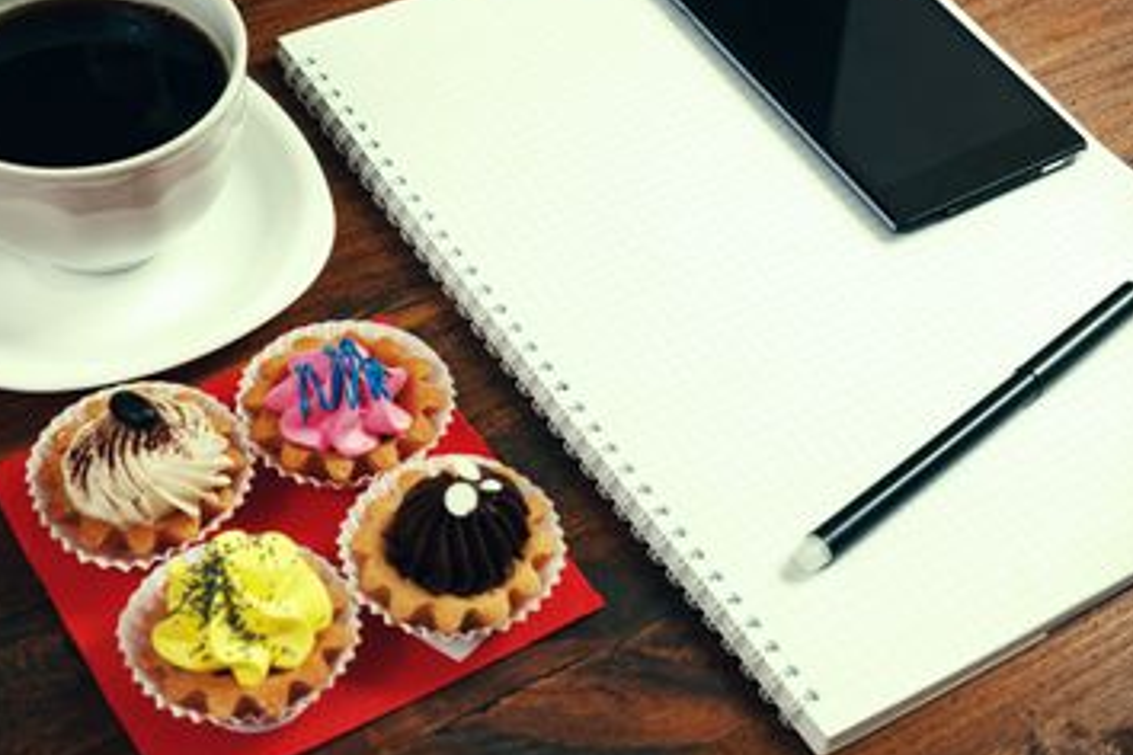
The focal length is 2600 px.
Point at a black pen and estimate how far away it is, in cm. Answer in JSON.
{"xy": [964, 430], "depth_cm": 75.9}
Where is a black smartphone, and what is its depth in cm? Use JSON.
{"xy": [859, 55], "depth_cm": 84.1}
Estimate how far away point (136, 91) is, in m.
0.73
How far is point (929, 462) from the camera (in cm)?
75.1
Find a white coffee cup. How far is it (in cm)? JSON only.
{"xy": [59, 193], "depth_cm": 70.1}
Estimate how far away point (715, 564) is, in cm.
72.8
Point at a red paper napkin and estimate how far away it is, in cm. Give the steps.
Position in the image: (337, 711)
Endpoints: (56, 609), (593, 609)
Size in pixels = 593 − 56 = 537 px
Physical size ≈ 14.6 cm
Distance from the camera = focal length × physical size ÷ size in pixels = 2600 × 14.6 ÷ 537 = 70.7 cm
